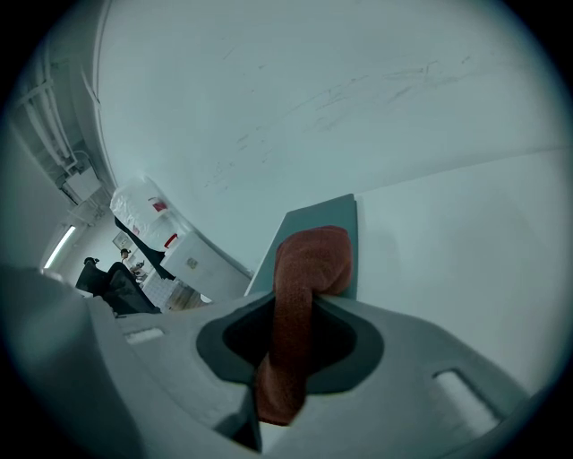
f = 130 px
Along the camera's viewing axis, point <277, 344> is eight centimetres out.
Relative to the camera, point <289, 312> sits at a depth of eight centimetres.
Taking depth into account, point <274, 142> and point <277, 344> are thirty-two centimetres apart.
Looking through the camera, point <274, 142> is about twenty-six centimetres away.
Relative to the camera, point <215, 256> is deeper than point <228, 107> by sixty-five centimetres.
The Euclidean distance from point <215, 256> to point <289, 312> measures ninety-six centimetres.
Measured from the camera, point <235, 282> is ninety-six centimetres away.
The distance separating point <235, 282> and point <228, 107> is roughly one hundred five centimetres.
